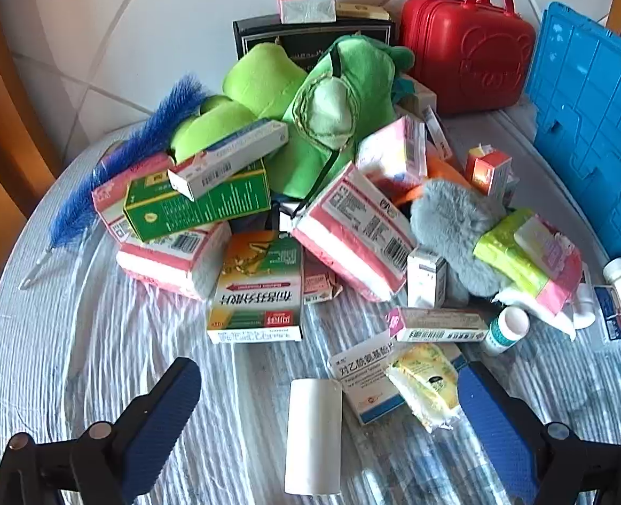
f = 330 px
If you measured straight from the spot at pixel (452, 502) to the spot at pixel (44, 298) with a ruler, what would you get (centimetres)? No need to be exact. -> 57 cm
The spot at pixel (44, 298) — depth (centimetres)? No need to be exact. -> 37 cm
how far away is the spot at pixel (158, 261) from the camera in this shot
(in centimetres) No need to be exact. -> 33 cm
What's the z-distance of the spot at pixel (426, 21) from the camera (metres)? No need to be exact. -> 0.43 m
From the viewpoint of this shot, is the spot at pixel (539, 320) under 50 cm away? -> Yes
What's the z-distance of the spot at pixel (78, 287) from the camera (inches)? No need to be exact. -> 15 in
